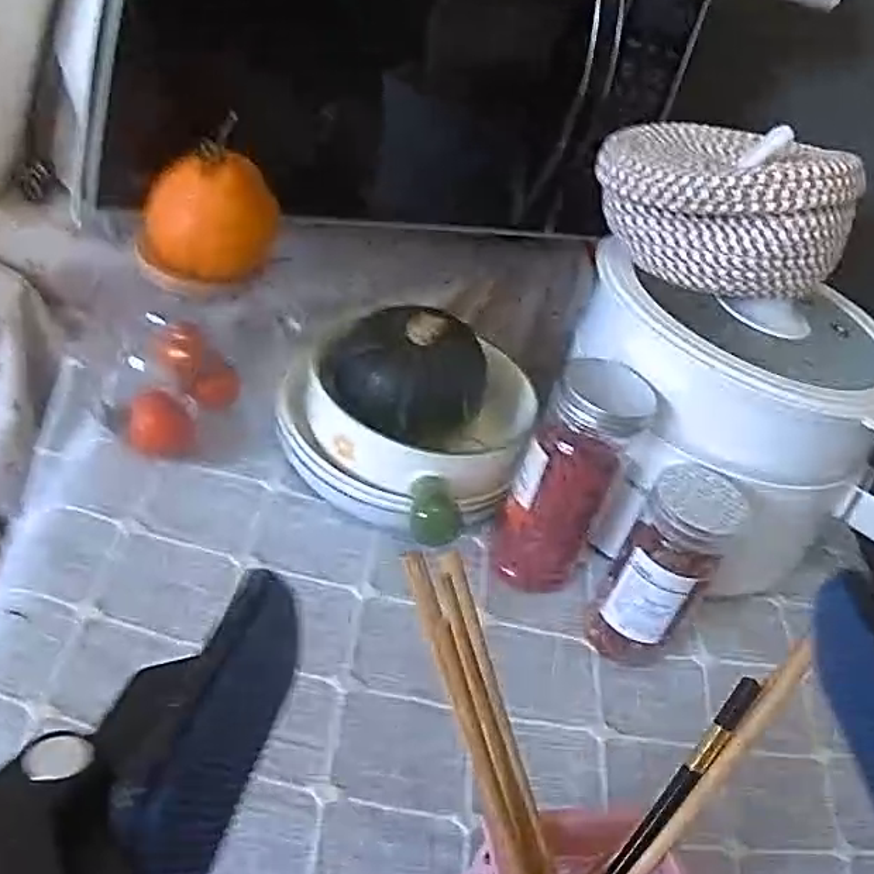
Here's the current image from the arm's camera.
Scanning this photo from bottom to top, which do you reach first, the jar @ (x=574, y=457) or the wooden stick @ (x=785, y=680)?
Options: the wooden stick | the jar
the wooden stick

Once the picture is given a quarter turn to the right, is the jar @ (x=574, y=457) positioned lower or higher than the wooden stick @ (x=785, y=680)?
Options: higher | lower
higher

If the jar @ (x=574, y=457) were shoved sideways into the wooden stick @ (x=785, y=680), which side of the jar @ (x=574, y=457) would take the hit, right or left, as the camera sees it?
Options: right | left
right

